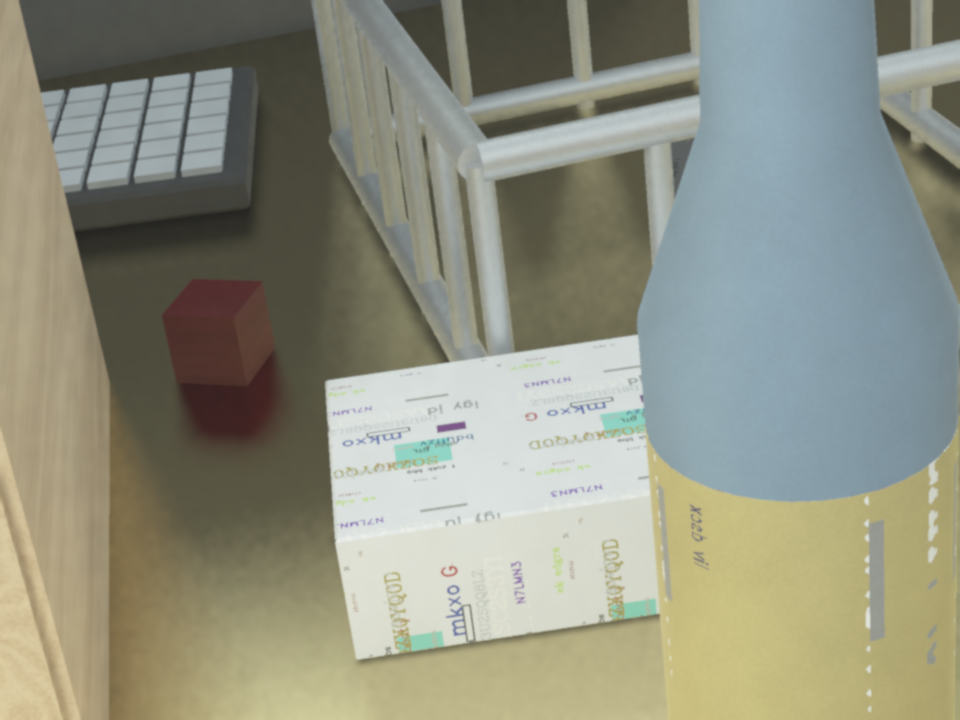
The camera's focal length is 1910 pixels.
Q: How wide does the hand have to open to take the cube at <218, 332>, in m?
A: 0.037 metres
Q: Please tell me the depth of the cube at <218, 332> as seen from the camera. Use m.
A: 0.634 metres
